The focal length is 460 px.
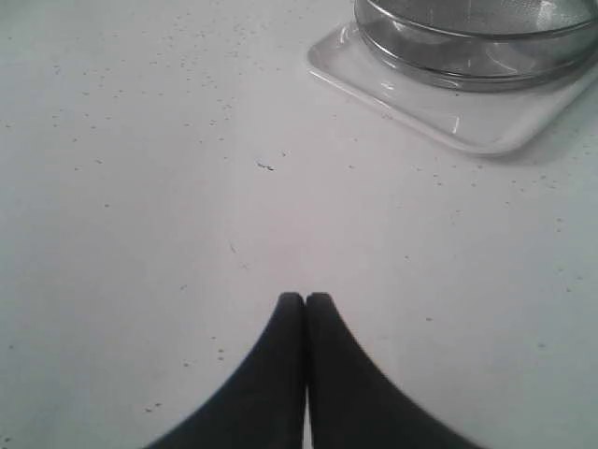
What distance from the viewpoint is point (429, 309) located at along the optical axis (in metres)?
0.225

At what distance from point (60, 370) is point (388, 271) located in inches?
6.64

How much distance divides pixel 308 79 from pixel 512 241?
20.9 cm

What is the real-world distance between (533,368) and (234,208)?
0.179m

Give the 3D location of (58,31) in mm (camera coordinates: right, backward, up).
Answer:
(-251, -488, 181)

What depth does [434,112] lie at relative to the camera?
1.081 feet

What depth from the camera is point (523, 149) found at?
296 mm

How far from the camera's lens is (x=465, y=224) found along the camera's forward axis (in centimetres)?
25.9

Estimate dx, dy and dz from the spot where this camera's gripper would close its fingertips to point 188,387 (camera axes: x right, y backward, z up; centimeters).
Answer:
(-5.1, -9.0, -5.1)

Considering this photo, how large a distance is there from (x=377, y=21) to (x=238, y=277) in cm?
21.8

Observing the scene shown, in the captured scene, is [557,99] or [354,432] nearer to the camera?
[354,432]

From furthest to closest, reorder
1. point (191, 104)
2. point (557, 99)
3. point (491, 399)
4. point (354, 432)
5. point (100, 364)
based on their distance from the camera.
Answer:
1. point (191, 104)
2. point (557, 99)
3. point (100, 364)
4. point (491, 399)
5. point (354, 432)

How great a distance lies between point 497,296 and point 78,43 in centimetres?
44.7

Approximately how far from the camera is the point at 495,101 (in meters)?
0.327

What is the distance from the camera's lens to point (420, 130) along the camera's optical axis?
1.023 ft

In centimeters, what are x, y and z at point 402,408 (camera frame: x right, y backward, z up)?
(1.5, -6.9, -3.0)

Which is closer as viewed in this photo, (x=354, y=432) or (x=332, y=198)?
(x=354, y=432)

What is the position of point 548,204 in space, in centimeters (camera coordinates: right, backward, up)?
(14.2, -26.3, 0.0)

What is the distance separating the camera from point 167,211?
29.1 cm

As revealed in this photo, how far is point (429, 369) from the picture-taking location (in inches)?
8.05

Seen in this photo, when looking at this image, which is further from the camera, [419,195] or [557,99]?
[557,99]

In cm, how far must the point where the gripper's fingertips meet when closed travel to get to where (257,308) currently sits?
11.9

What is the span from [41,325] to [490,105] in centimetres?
31.1

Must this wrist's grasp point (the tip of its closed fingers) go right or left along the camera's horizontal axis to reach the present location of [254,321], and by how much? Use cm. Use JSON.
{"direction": "left", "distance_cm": 2.3}

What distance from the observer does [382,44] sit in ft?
1.164

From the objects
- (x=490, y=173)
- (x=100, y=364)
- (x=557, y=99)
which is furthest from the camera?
(x=557, y=99)

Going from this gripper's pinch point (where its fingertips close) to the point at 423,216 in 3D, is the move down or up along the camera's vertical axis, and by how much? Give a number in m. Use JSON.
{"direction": "up", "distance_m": 0.024}
